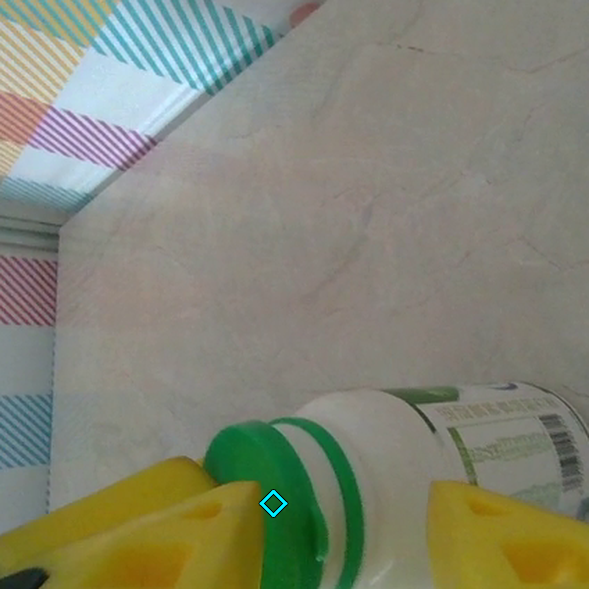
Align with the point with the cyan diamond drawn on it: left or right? Left, that's it.
